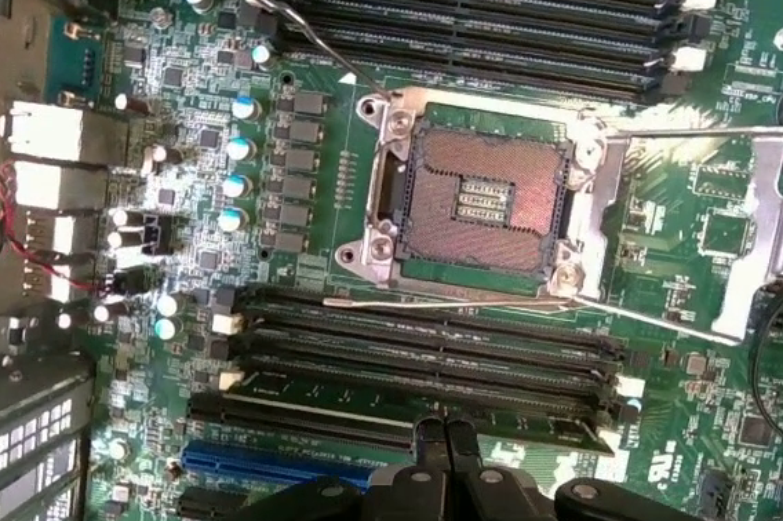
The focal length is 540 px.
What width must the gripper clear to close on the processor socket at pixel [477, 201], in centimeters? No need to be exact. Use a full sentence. From the image, the width of the processor socket at pixel [477, 201] is estimated at 6 cm.
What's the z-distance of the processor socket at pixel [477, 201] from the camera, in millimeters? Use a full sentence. The range from the camera to the processor socket at pixel [477, 201] is 204 mm.
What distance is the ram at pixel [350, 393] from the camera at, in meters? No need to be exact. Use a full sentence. The distance between the lens and the ram at pixel [350, 393] is 0.20 m.
